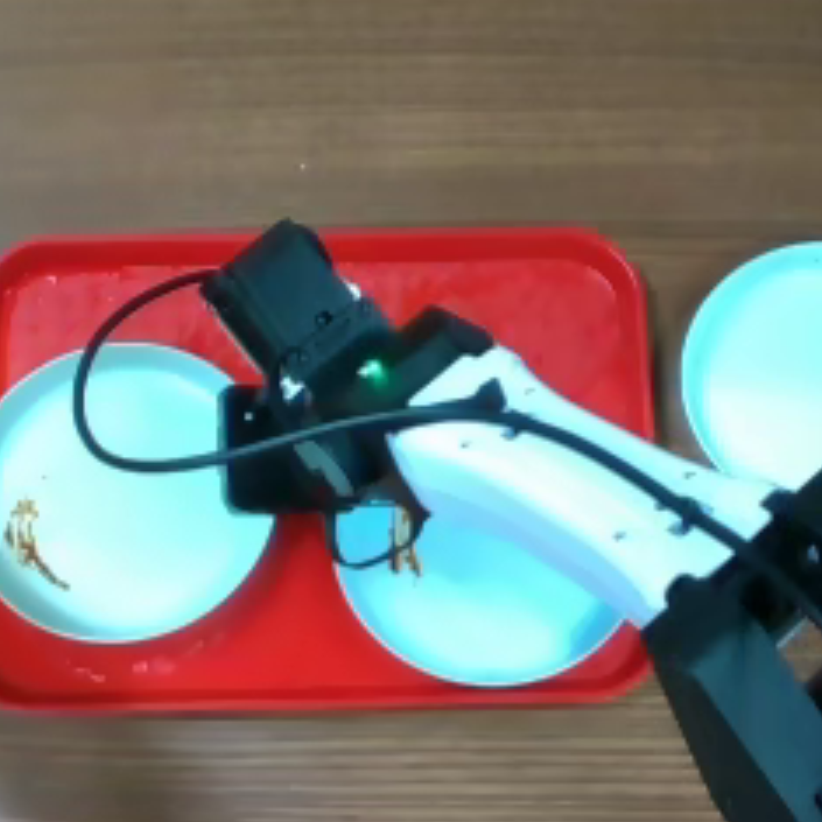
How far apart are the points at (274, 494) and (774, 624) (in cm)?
35.2
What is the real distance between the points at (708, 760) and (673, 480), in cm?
9.7
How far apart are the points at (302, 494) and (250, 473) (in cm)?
3.3
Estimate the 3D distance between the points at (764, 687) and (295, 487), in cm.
35.8
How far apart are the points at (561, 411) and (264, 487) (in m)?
0.261
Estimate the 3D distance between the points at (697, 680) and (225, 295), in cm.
32.7
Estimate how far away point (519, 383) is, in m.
0.632
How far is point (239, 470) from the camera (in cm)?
83.0
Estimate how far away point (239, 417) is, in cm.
83.3
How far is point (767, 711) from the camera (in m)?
0.504
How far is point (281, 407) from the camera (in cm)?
79.5
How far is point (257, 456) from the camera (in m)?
0.828
